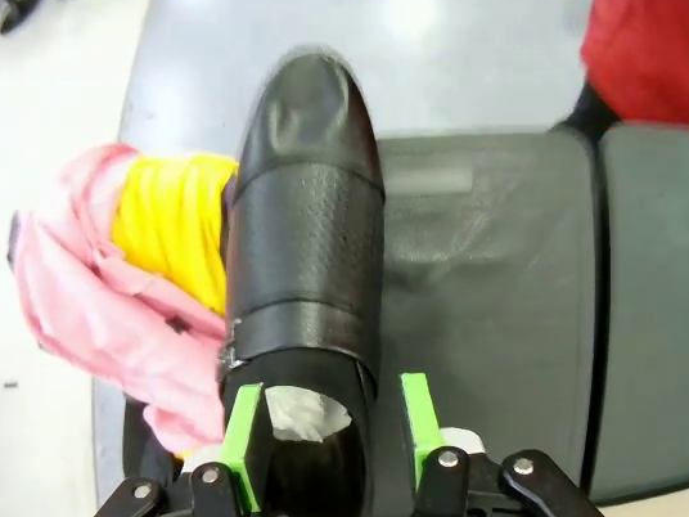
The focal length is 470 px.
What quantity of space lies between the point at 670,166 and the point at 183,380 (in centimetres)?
67.1

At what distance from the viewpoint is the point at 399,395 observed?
27.8 centimetres

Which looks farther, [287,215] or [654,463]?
[654,463]

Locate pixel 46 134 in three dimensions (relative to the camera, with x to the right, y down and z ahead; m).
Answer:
(-1.240, -0.536, 1.631)

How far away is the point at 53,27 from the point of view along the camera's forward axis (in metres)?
1.783

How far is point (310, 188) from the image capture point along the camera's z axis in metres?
0.225

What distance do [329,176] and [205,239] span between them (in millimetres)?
410

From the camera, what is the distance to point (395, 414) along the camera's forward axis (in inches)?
10.97

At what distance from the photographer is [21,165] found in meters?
1.626

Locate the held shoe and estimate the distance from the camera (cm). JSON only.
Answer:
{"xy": [304, 233], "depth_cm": 21.7}

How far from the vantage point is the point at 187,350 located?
2.129ft

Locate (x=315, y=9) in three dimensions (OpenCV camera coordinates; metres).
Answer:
(-0.102, -0.935, 1.581)

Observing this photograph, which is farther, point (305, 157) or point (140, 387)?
point (140, 387)

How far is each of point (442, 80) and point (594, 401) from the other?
1.359 metres

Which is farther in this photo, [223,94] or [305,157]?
[223,94]

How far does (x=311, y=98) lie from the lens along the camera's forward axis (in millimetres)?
237

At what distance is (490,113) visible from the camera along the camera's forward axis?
138.2 cm

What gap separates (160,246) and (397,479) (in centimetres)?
47.0
